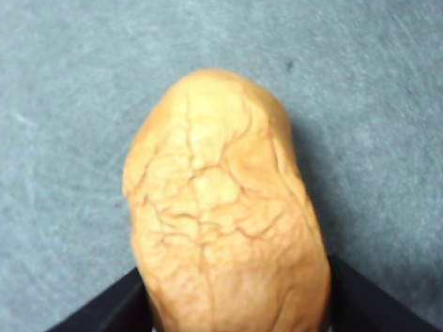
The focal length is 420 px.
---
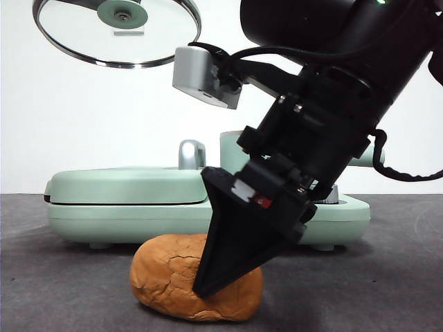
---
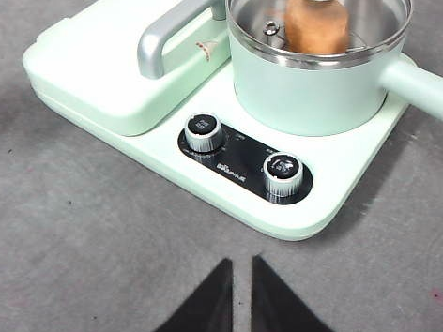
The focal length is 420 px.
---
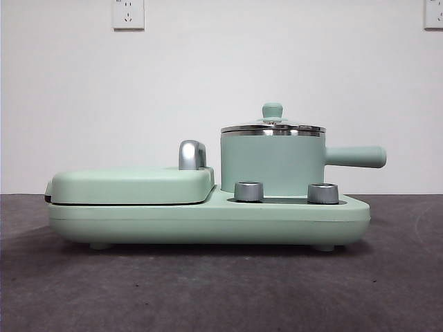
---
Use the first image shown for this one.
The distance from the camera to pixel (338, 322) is 4.2in.
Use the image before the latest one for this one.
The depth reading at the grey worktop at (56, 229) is 16.2in.
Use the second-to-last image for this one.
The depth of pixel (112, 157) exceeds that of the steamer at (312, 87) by 4.7in.
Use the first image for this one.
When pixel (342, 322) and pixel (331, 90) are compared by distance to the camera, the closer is pixel (342, 322).
